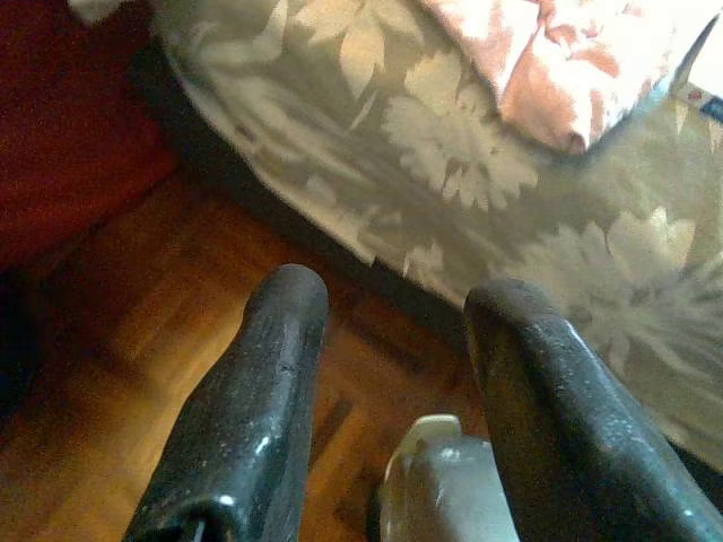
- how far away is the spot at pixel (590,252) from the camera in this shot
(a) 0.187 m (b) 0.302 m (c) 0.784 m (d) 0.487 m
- b
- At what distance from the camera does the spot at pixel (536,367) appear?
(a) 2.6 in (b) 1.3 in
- a
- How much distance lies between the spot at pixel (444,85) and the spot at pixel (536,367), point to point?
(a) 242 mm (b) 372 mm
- a
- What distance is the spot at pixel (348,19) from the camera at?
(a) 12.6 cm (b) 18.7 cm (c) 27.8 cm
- c
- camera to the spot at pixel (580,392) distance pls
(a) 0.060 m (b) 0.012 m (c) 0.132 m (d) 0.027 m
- a
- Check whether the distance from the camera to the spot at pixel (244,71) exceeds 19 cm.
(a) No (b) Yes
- b
